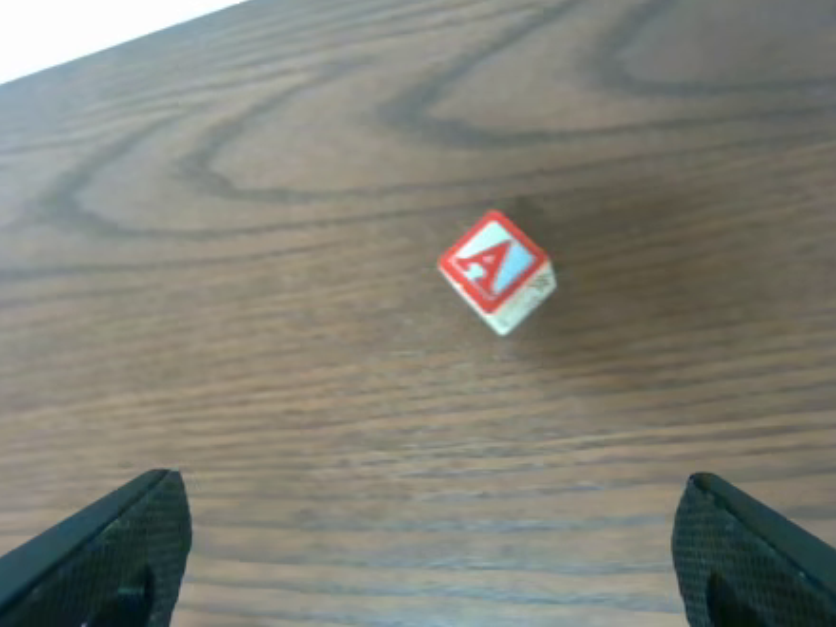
Is the cube left or right of the gripper, and by how much? Reply in plain English. Answer: Probably 2.5 cm right.
how much further does the gripper need to advance to be level with the cube
Reply in plain English. Answer: It's 13.1 cm.
